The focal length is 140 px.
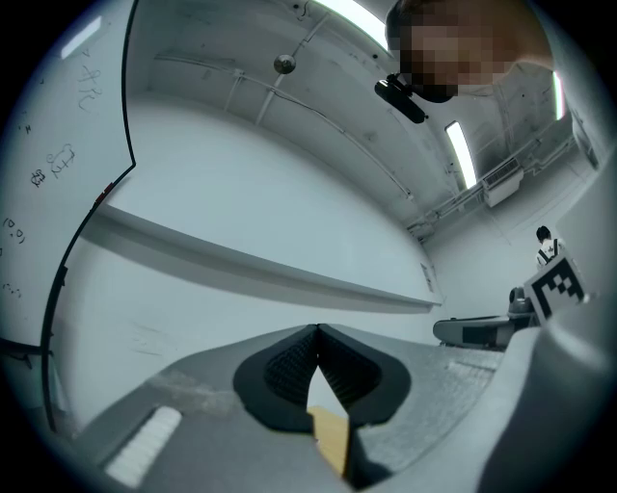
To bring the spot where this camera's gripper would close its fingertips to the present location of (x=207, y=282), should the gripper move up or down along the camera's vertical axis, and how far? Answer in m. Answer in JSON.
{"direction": "down", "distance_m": 0.109}

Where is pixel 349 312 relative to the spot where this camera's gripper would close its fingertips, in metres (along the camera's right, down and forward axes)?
(0.271, 0.421, 0.896)

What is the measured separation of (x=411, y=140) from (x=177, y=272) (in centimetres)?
268.6

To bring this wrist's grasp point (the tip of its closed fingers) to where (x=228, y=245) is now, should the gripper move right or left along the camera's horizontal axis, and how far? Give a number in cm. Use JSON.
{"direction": "left", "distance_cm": 36.9}

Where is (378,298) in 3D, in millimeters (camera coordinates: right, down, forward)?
(637, 477, 1283)

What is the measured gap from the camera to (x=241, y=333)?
0.579 m

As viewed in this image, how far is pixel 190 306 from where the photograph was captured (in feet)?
1.652

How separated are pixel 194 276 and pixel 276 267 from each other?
0.403 meters

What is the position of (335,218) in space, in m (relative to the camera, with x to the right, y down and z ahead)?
(0.193, -0.251, 1.181)

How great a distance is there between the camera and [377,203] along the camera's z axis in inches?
84.83

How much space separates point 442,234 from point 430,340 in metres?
2.275

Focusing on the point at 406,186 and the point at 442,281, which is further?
the point at 442,281

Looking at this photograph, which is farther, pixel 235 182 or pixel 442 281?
pixel 442 281

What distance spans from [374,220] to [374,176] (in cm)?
69.5

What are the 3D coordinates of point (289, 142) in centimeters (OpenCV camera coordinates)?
(-25.6, -124.7, 147.2)

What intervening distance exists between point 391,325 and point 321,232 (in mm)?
1141

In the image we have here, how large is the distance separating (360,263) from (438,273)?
108.10 inches

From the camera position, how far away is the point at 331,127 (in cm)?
135.4

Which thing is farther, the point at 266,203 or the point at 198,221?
the point at 266,203

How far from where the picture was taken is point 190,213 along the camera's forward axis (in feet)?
1.753

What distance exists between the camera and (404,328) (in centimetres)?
131.7

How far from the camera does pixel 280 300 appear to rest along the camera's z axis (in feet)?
2.505

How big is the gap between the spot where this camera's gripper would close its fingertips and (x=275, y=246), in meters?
0.649

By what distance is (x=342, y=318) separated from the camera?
94.5 cm

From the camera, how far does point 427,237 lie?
9.375 feet

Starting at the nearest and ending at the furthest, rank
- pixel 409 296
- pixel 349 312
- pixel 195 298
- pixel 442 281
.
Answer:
pixel 195 298 → pixel 349 312 → pixel 409 296 → pixel 442 281

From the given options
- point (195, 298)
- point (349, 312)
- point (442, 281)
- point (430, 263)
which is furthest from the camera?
point (430, 263)
